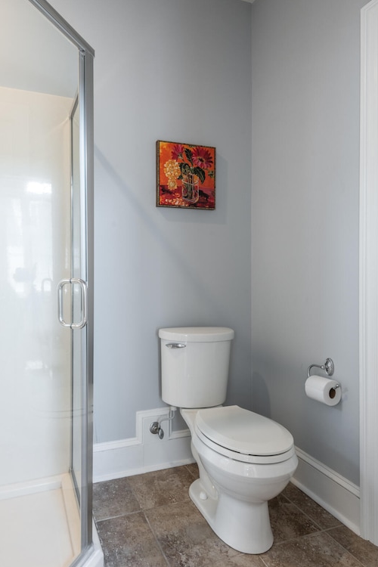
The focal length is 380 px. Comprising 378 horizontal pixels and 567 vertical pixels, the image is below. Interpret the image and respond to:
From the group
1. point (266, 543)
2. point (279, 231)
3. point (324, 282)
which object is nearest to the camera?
point (266, 543)

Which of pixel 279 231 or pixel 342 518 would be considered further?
pixel 279 231

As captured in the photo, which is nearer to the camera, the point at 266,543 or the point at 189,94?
the point at 266,543

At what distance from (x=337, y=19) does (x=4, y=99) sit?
1414 millimetres

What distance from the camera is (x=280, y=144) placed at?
2080 millimetres

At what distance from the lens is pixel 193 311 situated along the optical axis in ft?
7.11

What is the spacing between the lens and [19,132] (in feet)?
4.84

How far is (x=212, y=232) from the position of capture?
87.4 inches

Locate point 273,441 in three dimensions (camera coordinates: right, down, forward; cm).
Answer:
(32, 59, 141)

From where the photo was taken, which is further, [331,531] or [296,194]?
[296,194]

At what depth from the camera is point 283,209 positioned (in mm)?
2050

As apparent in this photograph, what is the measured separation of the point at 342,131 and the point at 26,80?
4.22ft

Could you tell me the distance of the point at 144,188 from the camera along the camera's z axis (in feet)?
6.77

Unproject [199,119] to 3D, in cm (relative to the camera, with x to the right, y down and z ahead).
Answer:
(6, -91, 219)

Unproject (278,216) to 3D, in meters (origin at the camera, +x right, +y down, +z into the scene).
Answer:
(0.48, -0.36, 2.09)

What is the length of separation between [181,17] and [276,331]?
1.79 metres

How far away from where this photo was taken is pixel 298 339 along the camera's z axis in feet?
6.32

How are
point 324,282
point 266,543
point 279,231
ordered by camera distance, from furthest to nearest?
point 279,231 → point 324,282 → point 266,543

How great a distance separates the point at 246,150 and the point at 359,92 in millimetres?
815

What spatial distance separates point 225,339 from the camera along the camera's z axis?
1.91 metres

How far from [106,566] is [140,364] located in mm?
926

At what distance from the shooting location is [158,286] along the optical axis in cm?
209

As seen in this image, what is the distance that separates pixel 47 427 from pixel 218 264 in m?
1.25
